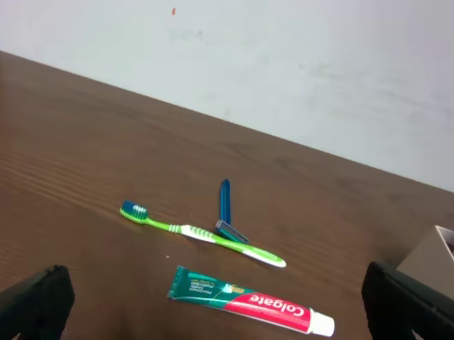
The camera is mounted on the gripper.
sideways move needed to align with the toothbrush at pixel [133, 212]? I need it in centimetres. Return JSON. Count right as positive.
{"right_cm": -8.1}
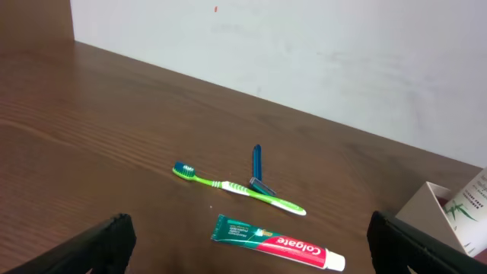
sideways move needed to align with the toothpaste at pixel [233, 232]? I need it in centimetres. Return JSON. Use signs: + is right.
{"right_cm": -1.2}
